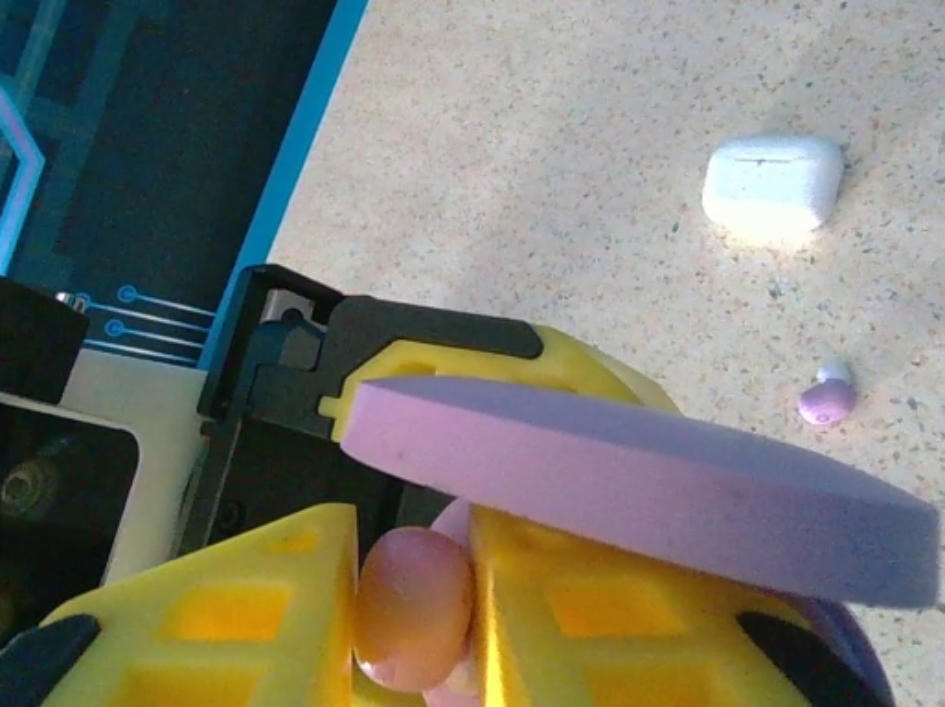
Which side border of the image, right or left, has more space between it and the closed white case at x=771, y=188? Answer: left
With the gripper at the image centre, which of its sides is more likely to bump the loose purple earbud at x=826, y=401, left or right? Answer: right
